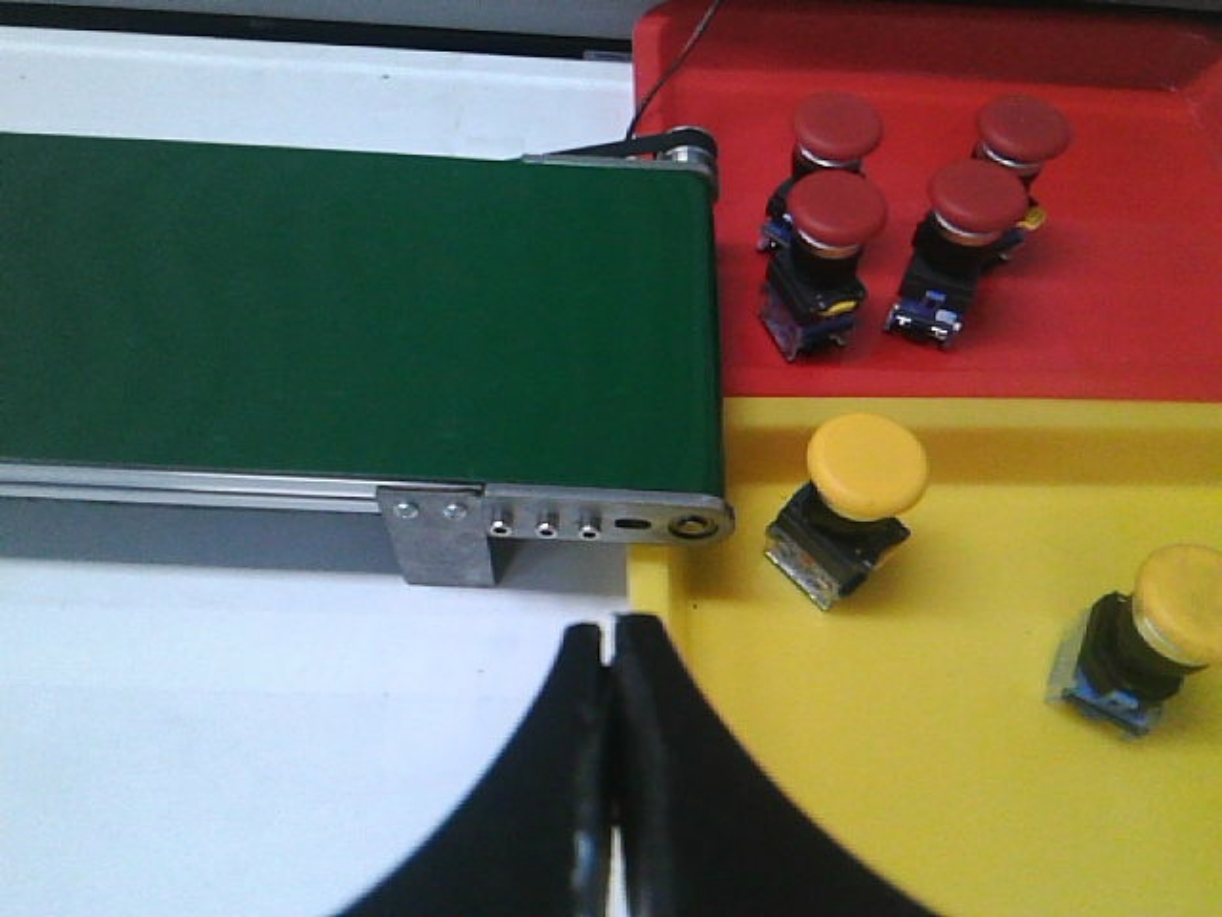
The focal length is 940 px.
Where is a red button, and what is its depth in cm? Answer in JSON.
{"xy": [837, 209], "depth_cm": 35.7}
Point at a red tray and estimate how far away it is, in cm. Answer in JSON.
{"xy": [1104, 310], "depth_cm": 43.5}
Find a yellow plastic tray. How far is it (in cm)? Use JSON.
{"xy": [892, 707], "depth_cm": 32.8}
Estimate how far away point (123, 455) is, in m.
0.295
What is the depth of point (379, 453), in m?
0.299
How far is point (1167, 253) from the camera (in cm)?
45.7
